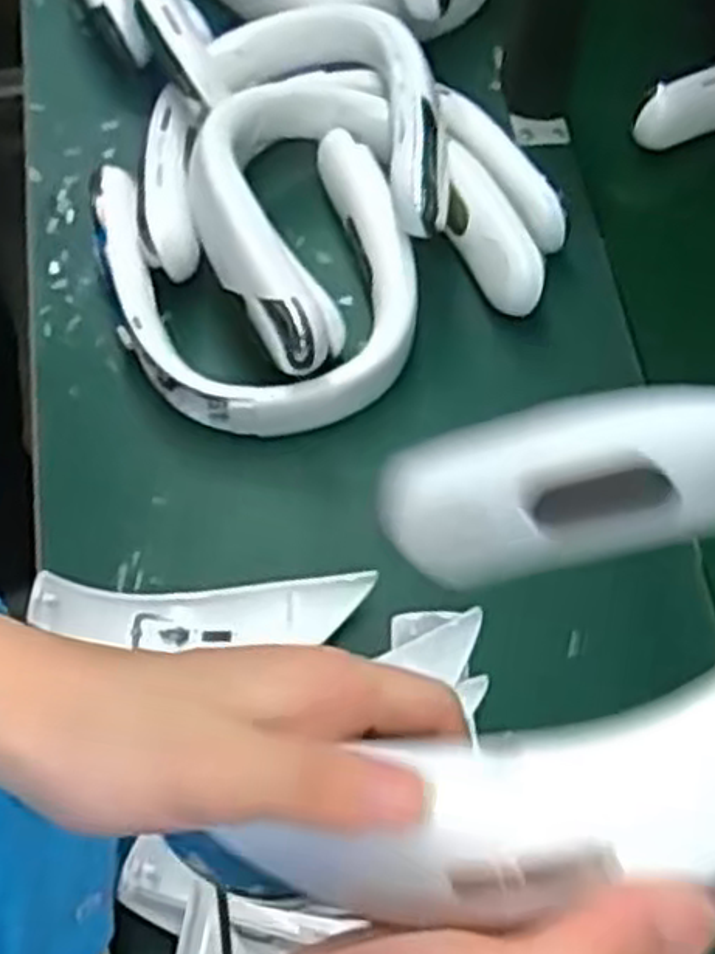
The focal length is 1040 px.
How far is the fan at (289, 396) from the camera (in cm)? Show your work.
Edge pixels: (105, 276), (417, 276)
Real size ≈ 19.8 cm
Size in the image = 417 − 105 = 312 px
Distance from the camera = focal length × real size / size in the image = 1040 × 19.8 / 312 = 66.0 cm
